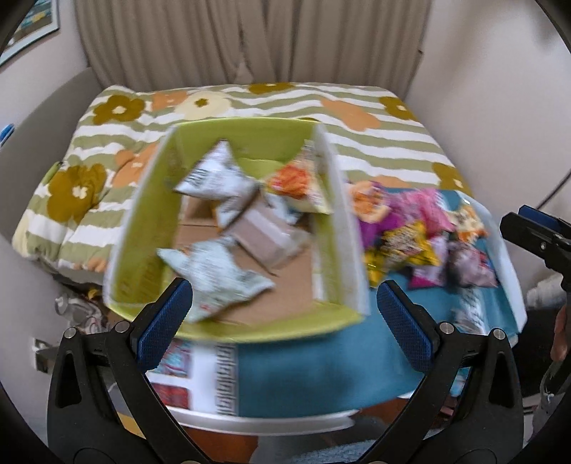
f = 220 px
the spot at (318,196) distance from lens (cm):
29.3
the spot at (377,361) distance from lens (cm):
24.1
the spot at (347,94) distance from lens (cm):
107.6
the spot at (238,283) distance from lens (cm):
24.3
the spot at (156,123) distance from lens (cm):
84.4
